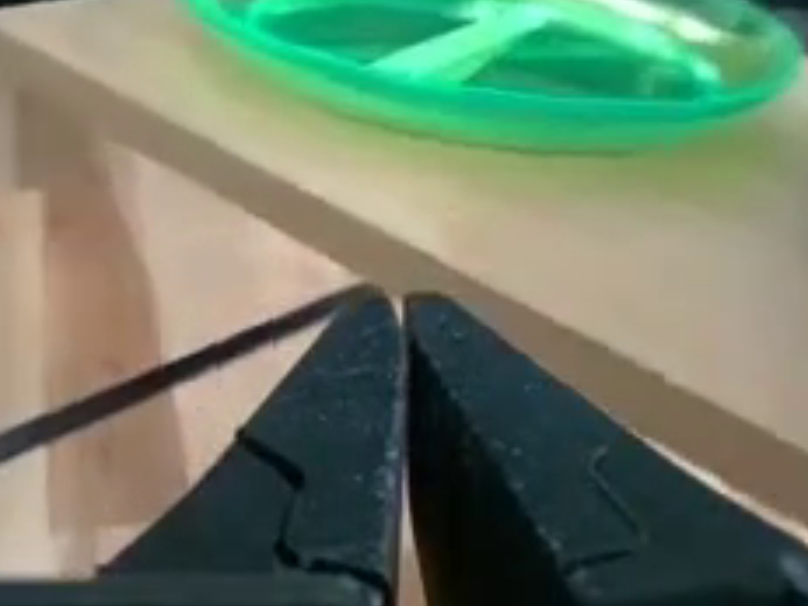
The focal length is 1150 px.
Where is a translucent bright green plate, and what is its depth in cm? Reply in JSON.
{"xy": [494, 40], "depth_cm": 30.6}
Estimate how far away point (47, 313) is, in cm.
44.2
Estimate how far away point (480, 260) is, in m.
0.196
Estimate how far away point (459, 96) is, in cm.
23.4
